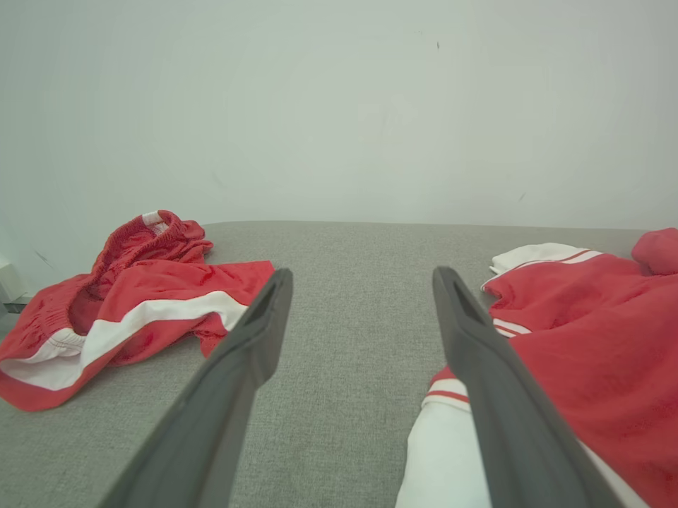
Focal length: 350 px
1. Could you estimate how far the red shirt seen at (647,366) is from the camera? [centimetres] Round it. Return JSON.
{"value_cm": 20}
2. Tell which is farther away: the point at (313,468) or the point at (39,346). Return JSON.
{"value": "point at (39,346)"}
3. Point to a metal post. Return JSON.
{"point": null}
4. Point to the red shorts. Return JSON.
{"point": [126, 310]}
